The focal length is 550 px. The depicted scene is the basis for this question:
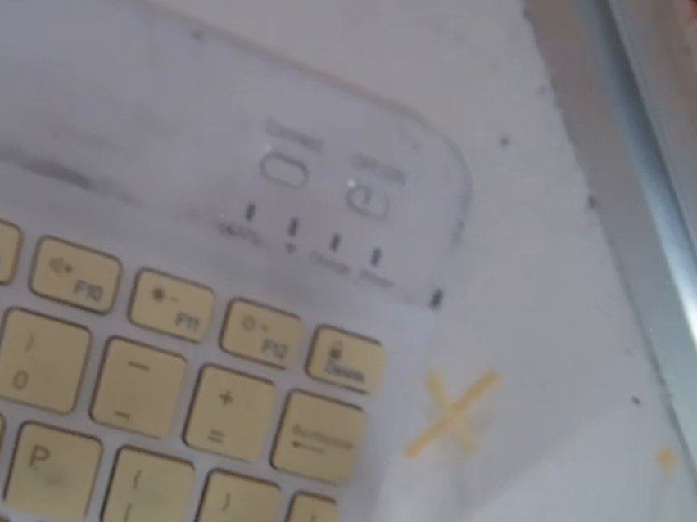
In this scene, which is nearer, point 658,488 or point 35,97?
point 35,97

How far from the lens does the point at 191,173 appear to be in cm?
10.0

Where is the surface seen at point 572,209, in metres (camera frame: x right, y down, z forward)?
(0.044, -0.008, 0.138)

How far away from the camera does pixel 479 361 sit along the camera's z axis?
0.411 feet

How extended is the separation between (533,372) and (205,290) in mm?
74

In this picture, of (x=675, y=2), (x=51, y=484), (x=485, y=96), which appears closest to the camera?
(x=51, y=484)

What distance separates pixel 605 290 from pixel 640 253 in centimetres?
1.2

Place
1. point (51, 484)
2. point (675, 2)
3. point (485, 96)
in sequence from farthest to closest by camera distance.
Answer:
point (675, 2)
point (485, 96)
point (51, 484)

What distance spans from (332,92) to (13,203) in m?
0.062

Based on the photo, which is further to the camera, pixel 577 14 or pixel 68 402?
pixel 577 14

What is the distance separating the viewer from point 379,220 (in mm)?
116

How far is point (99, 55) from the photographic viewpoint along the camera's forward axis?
9.5cm

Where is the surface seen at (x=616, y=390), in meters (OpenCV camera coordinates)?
(0.057, 0.029, 0.141)

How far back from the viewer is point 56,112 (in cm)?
9.1

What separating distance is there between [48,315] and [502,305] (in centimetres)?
9.2

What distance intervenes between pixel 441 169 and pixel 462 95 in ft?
0.047

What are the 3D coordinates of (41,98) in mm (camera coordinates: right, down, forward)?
(-52, -27, 90)

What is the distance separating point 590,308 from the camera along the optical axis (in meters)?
0.139

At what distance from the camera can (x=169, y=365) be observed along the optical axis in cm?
9.6

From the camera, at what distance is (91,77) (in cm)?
9.4

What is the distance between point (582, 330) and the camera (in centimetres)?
13.8

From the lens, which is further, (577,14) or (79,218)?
(577,14)

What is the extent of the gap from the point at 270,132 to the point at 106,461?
2.54 inches
